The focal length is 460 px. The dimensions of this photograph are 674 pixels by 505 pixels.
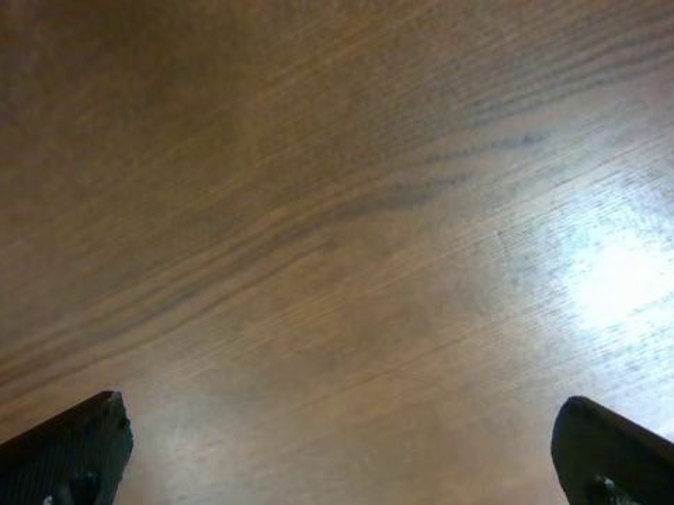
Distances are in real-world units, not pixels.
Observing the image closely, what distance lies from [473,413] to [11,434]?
0.251m

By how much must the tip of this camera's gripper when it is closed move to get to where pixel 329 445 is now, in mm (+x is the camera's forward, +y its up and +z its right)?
(157, -72, -5)

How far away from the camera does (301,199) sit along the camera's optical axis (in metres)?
0.195

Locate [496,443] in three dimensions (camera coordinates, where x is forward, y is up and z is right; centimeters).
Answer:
(25.3, -10.7, 8.9)

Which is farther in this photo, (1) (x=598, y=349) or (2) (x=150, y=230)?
(1) (x=598, y=349)

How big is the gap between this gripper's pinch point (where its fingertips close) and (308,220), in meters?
0.116

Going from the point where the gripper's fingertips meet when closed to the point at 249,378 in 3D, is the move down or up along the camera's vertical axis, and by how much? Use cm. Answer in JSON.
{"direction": "down", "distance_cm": 3.0}

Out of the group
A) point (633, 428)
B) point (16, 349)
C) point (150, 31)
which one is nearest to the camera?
point (633, 428)

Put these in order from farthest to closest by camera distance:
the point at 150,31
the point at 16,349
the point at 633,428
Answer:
the point at 16,349 → the point at 150,31 → the point at 633,428

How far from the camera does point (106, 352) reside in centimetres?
22.6

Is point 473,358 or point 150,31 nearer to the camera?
point 150,31

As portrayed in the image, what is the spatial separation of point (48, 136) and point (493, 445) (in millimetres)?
266

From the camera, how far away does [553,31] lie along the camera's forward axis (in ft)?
0.556

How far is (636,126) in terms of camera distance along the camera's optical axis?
18.4 cm

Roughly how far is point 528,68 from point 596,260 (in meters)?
0.094

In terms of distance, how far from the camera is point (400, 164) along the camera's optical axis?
0.190 metres

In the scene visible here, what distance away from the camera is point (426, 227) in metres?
0.201

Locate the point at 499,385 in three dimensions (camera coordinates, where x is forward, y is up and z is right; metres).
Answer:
(0.237, -0.069, 0.085)

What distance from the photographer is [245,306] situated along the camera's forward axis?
0.710 feet

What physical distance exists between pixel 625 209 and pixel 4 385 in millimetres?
313

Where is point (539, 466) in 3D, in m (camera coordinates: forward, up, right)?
(0.261, -0.124, 0.117)

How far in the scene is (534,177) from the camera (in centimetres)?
19.2

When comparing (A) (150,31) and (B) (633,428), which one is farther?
(A) (150,31)

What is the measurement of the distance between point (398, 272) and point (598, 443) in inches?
5.28

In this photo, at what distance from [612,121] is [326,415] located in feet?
0.635

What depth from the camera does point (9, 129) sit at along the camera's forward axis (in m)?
0.183

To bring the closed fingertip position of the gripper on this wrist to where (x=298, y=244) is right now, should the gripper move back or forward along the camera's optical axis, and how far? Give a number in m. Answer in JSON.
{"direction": "forward", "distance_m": 0.109}
